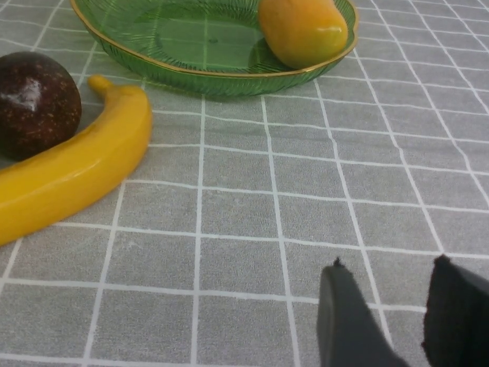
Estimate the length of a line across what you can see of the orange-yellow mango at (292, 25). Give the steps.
True size: about 6.5 cm
Edge pixels: (264, 38), (336, 6)
Size in pixels = sqrt((336 - 264)^2 + (38 - 6)^2) = 79 px
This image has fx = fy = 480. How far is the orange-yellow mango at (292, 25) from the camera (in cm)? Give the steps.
Depth = focal length * true size / size in pixels = 480 * 6.5 / 79 = 39.5 cm
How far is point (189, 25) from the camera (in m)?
0.478
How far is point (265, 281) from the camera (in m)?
0.258
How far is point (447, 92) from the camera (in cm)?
42.3
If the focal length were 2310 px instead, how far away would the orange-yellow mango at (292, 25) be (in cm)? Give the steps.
Depth = focal length * true size / size in pixels = 2310 * 6.5 / 79 = 190.1 cm
